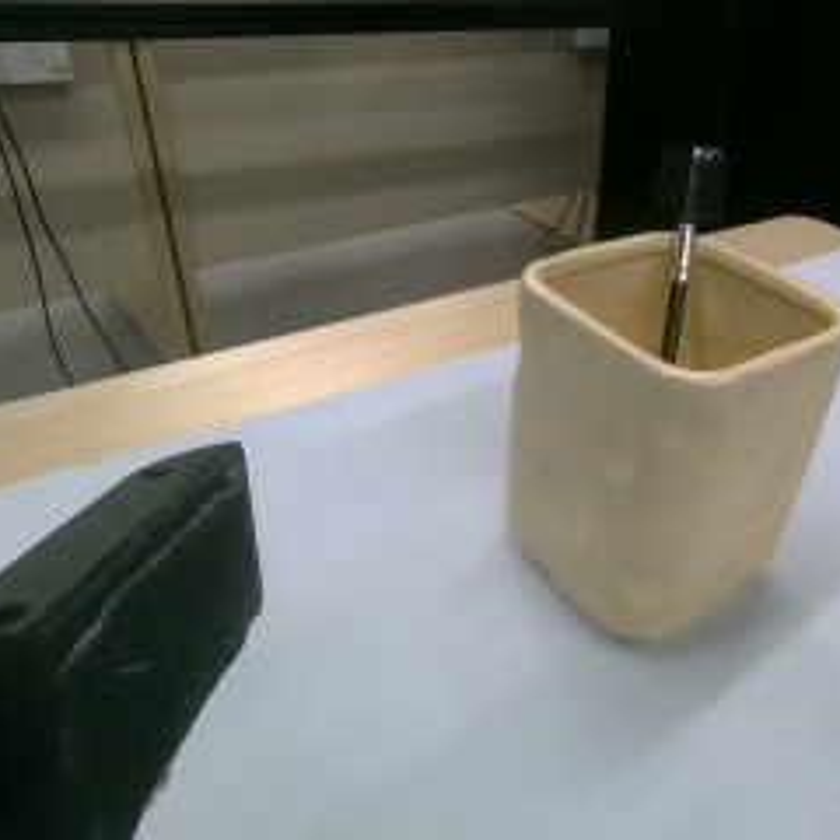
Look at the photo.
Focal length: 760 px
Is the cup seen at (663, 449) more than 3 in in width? yes
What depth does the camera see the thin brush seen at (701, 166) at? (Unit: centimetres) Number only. 25.7
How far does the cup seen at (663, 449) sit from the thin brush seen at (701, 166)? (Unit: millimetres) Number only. 111
